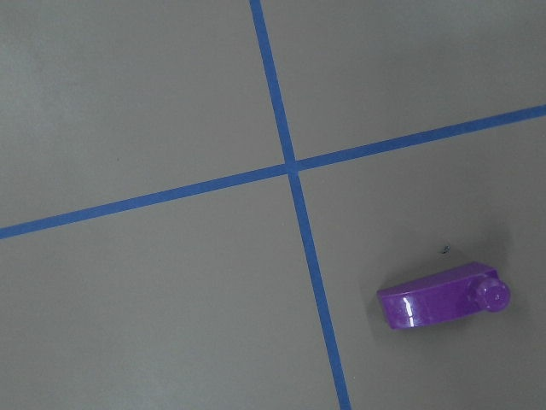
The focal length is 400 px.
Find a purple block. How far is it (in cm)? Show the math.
Position in the image: (444, 295)
Edge pixels: (382, 308), (504, 282)
Apparent size = sqrt((504 - 382)**2 + (308 - 282)**2) = 125 px
Physical size ~ 10.1 cm
Distance = focal length * physical size / apparent size = 400 * 10.1 / 125 = 32.3 cm
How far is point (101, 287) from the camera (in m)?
0.391
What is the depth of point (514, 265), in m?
0.370
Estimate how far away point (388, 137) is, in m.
0.382
